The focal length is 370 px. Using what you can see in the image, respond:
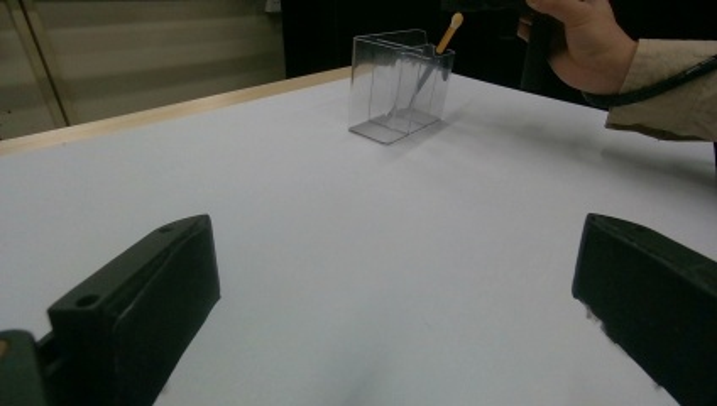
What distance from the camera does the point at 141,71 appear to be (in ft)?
4.566

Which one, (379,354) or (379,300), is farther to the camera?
(379,300)

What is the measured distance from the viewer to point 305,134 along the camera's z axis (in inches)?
15.92

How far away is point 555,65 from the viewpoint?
1.306 ft

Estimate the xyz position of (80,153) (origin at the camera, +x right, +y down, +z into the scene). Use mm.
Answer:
(-251, -45, 328)

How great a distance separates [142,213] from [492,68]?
34.54 inches

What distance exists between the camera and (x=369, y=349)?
0.190m

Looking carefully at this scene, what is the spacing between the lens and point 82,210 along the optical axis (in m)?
0.262

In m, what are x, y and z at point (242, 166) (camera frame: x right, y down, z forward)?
(-0.106, -0.033, 0.334)

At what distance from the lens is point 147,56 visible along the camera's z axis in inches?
54.61

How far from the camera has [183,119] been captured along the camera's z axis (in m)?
0.409

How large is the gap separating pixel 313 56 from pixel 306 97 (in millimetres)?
941

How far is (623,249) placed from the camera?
81mm

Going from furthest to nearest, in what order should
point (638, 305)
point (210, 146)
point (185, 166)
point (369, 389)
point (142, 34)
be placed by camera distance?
point (142, 34) > point (210, 146) > point (185, 166) > point (369, 389) > point (638, 305)

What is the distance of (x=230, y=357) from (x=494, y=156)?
331mm

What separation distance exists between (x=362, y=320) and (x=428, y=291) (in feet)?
0.158

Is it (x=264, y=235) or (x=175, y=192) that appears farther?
(x=175, y=192)
